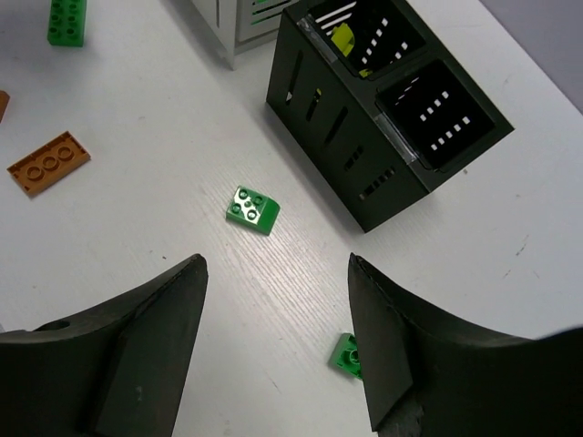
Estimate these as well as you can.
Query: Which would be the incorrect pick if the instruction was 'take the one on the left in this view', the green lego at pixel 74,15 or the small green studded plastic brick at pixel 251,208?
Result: the small green studded plastic brick
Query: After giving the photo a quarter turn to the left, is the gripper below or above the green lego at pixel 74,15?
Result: above
